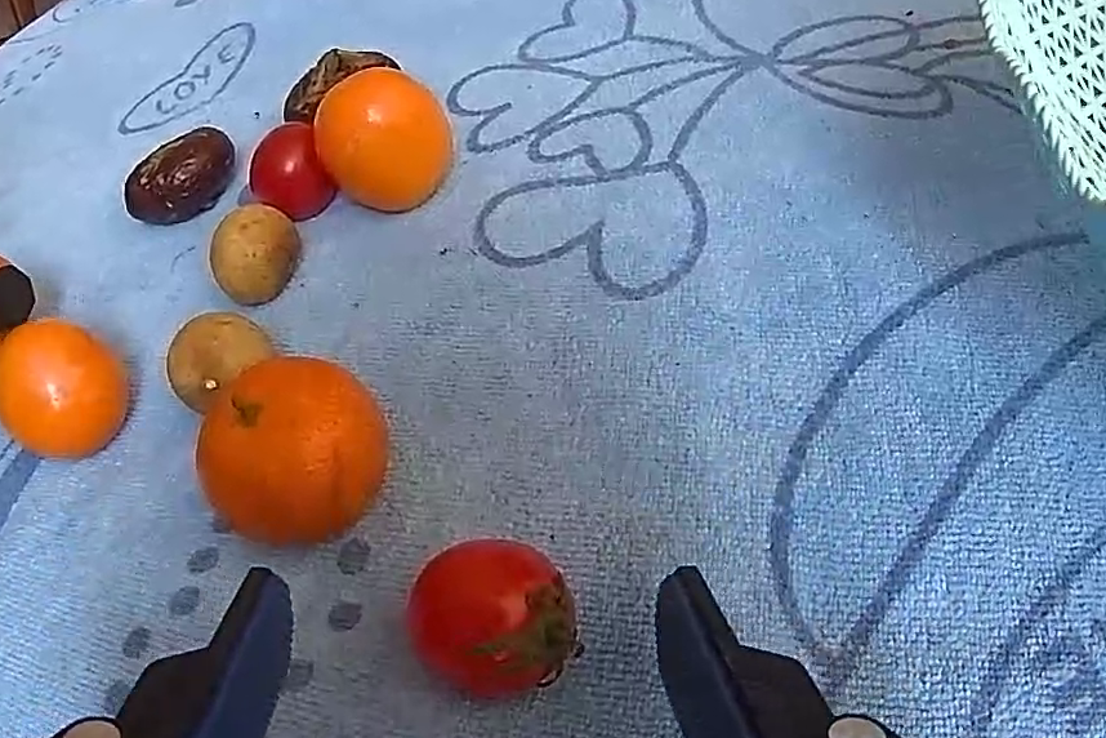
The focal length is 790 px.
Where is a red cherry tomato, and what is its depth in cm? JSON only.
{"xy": [285, 172], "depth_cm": 22.1}
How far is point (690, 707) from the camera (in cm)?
9.2
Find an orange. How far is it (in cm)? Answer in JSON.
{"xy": [293, 445], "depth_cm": 14.3}
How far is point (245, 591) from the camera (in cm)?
10.4
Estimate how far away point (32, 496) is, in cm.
18.9
